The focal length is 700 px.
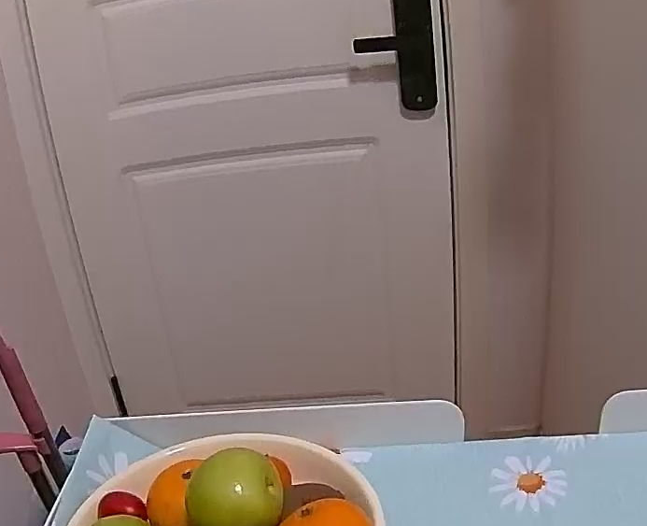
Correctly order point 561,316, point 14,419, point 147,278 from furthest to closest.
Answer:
1. point 147,278
2. point 561,316
3. point 14,419

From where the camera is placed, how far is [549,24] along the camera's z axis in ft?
3.94

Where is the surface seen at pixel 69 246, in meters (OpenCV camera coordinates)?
(-0.533, -0.052, 1.413)

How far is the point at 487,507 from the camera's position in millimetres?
433

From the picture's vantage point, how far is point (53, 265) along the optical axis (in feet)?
4.68

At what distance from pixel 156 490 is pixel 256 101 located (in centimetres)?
99.1

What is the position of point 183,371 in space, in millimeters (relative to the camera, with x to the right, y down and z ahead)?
(-315, 238, 1533)

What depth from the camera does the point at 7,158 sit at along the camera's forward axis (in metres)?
1.27

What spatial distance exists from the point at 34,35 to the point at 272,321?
78.1 centimetres

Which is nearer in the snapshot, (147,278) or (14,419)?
(14,419)

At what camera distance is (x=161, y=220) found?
1394 mm

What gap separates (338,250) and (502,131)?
40.3 centimetres

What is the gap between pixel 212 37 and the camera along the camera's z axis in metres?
1.25

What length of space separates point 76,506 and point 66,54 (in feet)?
3.53

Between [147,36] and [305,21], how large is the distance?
29.4cm

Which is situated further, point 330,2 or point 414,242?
point 414,242

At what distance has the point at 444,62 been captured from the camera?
1.24 meters

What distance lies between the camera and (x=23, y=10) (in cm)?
122.6

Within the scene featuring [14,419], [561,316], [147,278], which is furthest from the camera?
[147,278]

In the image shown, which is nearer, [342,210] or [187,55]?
[187,55]

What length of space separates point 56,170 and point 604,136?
1.02 meters

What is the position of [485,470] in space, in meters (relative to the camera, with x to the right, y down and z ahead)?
(0.115, 0.143, 0.466)

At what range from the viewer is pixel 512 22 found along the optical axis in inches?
47.43
